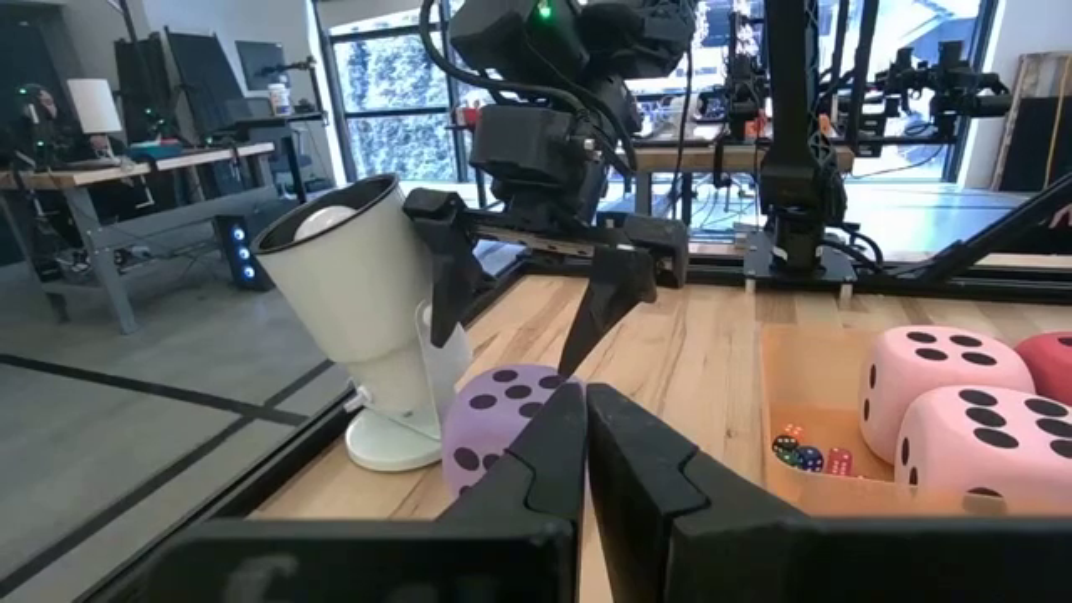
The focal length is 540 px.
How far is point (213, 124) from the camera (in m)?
3.48
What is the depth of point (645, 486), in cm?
6.7
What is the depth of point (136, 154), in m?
2.92
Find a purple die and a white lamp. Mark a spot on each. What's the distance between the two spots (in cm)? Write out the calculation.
Purple die: pixel (499, 401), depth ≈ 33.1 cm
White lamp: pixel (340, 252), depth ≈ 32.4 cm
Offset in the image plane ≈ 13.1 cm
Depth offset = 33.1 - 32.4 = 0.7 cm
Distance = sqrt(offset in the image plane^2 + depth offset^2) = sqrt(13.1^2 + 0.7^2) = 13.1 cm
